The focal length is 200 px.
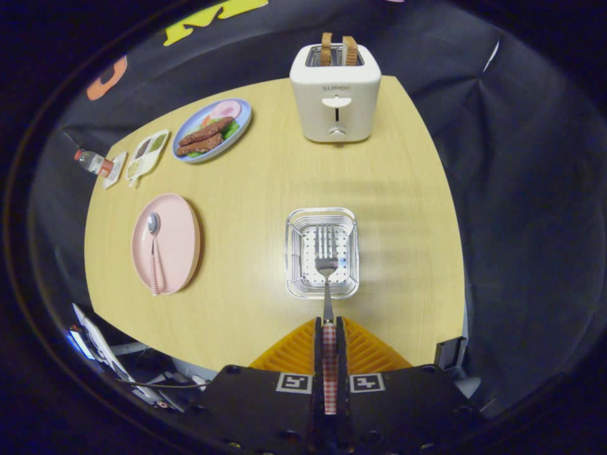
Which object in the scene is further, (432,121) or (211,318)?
(432,121)

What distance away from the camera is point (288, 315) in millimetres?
281

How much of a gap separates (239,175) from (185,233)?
0.532ft

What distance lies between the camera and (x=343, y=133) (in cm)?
30.1

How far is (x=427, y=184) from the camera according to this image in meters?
0.303

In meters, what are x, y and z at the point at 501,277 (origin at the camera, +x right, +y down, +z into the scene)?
(0.698, 0.208, 0.444)

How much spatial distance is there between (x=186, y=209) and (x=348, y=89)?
0.358 meters

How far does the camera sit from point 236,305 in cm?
29.3

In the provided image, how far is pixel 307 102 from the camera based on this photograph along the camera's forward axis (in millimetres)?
240

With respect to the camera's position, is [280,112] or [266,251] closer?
[266,251]

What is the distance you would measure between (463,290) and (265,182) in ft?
1.335

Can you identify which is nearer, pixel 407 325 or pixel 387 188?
pixel 407 325

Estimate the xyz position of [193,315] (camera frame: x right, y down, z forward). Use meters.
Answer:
(-0.207, 0.175, 0.293)

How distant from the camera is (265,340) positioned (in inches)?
10.63

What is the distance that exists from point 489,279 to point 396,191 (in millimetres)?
652

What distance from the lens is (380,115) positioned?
351mm

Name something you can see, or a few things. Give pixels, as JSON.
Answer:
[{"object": "wire holder", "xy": [291, 253]}]

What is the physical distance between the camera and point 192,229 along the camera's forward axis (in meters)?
0.340
